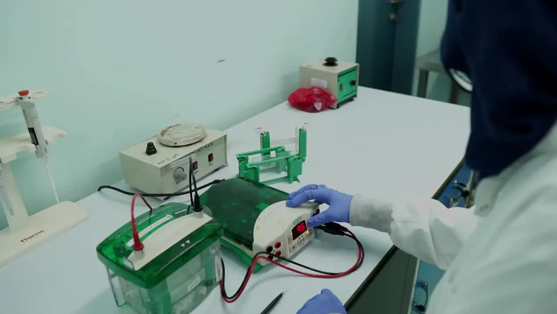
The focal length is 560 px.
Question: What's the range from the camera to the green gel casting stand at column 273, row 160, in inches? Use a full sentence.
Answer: Seen from the camera, the green gel casting stand at column 273, row 160 lies at a depth of 53.1 in.

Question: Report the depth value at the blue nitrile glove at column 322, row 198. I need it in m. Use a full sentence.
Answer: Seen from the camera, the blue nitrile glove at column 322, row 198 lies at a depth of 1.157 m.

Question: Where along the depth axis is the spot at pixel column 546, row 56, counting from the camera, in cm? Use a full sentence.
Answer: The estimated depth of the spot at pixel column 546, row 56 from the camera is 64.4 cm.

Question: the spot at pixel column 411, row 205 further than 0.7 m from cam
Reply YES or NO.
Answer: YES

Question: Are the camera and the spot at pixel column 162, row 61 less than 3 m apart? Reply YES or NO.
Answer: YES

